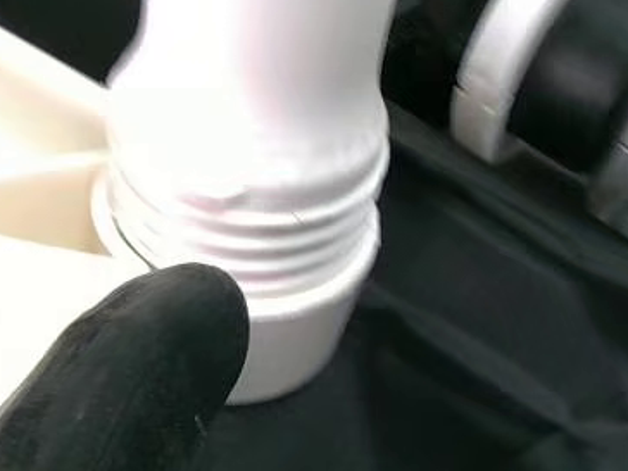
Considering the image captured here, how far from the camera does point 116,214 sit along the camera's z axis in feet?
0.417

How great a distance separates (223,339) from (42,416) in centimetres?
2.8

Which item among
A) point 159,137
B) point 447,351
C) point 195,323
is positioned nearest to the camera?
point 195,323

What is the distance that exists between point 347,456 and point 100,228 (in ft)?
0.224

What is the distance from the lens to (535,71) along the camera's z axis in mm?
129

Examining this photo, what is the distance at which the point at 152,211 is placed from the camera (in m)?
0.121

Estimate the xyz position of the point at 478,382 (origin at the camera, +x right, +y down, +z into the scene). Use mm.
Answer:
(39, 34, 160)

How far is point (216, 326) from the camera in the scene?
0.089 m

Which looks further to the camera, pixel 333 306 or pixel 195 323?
pixel 333 306

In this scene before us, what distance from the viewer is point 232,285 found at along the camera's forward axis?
0.099 metres

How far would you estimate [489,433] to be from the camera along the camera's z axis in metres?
0.154

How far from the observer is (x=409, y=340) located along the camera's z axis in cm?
16.5

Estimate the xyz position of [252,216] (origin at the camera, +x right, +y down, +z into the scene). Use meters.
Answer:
(-0.010, -0.003, 0.117)

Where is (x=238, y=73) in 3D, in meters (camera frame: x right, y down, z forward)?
(-0.011, -0.024, 0.107)

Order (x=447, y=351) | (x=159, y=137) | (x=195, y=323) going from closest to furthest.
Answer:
(x=195, y=323), (x=159, y=137), (x=447, y=351)

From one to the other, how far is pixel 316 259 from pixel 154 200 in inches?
1.16

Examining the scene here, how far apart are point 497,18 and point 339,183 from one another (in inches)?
1.76

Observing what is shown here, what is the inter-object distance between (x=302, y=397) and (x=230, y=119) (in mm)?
71

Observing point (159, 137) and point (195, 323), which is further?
point (159, 137)

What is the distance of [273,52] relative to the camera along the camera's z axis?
104 mm

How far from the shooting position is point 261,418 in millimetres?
151

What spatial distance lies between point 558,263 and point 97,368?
0.472 feet
